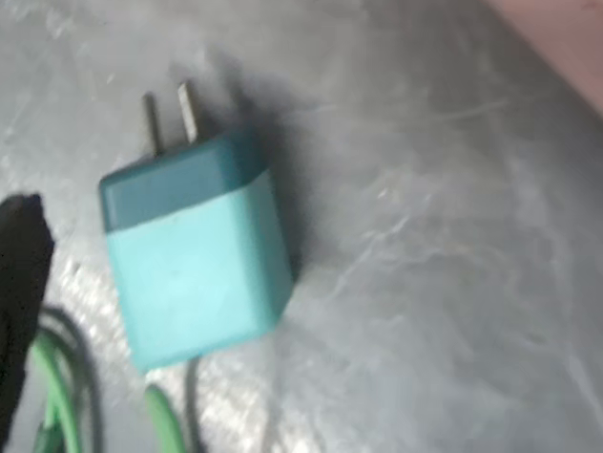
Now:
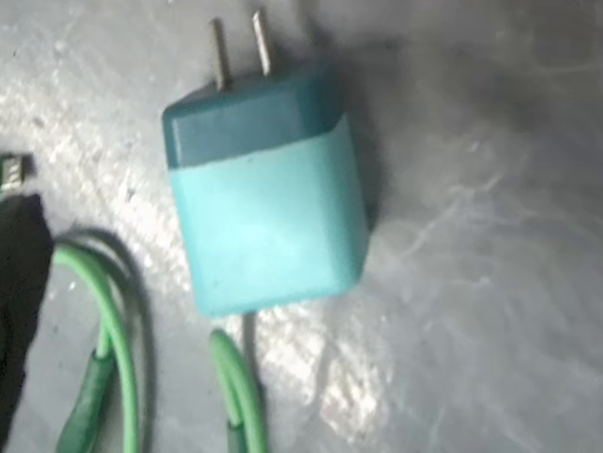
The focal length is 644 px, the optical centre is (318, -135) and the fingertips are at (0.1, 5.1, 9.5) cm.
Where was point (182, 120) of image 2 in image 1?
[116, 187]
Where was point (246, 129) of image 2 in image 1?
[173, 189]
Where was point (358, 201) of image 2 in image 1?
[280, 250]
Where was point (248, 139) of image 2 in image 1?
[174, 198]
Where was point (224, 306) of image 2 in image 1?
[155, 360]
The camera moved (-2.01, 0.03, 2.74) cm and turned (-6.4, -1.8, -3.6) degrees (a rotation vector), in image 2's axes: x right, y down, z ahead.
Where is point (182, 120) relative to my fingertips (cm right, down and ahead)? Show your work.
Match in image 1: (116, 187)
Lens distortion: small
With the camera's turn undone = (116, 187) rotated by (6.4, 1.8, 3.6) degrees = (130, 87)
Disparity in x = 130 - 182 = -52 px
Pixels from centre = 130 - 318 = -188 px
Depth = (focal length × move right - pixels from centre × move ahead) / disparity = (644 × (-2.01) - (-188) × 2.74) / (-52) = (-1294.44 - (-515.12)) / (-52) = -779.32 / (-52) = 15.0 cm
Right of the camera ≈ -3.2 cm
Down from the camera ≈ 5.5 cm
Offset = (right, down, depth) - fingertips = (-3.2, 5.5, 15.0) - (0.1, 5.1, 9.5) = (-3.3, 0.4, 5.5) cm
Would the fingertips close on that exact spot? no
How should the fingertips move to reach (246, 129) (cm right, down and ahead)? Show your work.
Match in image 1: (173, 189)
Lens distortion: small
With the camera's turn undone = (173, 189) rotated by (6.4, 1.8, 3.6) degrees = (184, 93)
Disparity in x = 184 - 246 = -62 px
Pixels from centre = 184 - 318 = -134 px
Depth = (focal length × move right - pixels from centre × move ahead) / disparity = (644 × (-2.01) - (-134) × 2.74) / (-62) = (-1294.44 - (-367.16)) / (-62) = -927.28 / (-62) = 15.0 cm
Right of the camera ≈ -1.7 cm
Down from the camera ≈ 5.7 cm
Offset = (right, down, depth) - fingertips = (-1.7, 5.7, 15.0) - (0.1, 5.1, 9.5) = (-1.8, 0.6, 5.5) cm
Would the fingertips close on that exact spot? no
